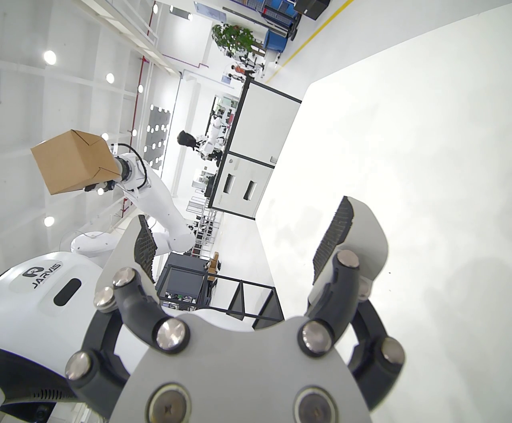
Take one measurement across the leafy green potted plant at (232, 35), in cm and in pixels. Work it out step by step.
Real size ≈ 60.0 cm
Edge pixels: (227, 50), (236, 25)
Size in pixels = √((236 - 227)² + (50 - 25)²) = 27 px
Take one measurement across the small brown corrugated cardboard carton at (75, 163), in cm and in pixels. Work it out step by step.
Real size ≈ 8.2 cm
Edge pixels: (63, 133), (85, 186)
Size in pixels = √((85 - 63)² + (186 - 133)²) = 57 px
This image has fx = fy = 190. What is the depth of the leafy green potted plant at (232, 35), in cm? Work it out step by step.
Distance from the camera = focal length × real size / size in pixels = 190 × 60.0 / 27 = 422.2 cm
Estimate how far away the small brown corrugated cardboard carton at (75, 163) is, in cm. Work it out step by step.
Distance from the camera = focal length × real size / size in pixels = 190 × 8.2 / 57 = 27.3 cm
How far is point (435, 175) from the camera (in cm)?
21.0
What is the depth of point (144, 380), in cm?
4.9
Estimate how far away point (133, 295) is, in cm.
7.0
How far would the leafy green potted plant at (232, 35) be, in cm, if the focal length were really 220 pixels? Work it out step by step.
Distance from the camera = focal length × real size / size in pixels = 220 × 60.0 / 27 = 488.9 cm
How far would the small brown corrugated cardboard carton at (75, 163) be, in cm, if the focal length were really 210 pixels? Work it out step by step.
Distance from the camera = focal length × real size / size in pixels = 210 × 8.2 / 57 = 30.2 cm
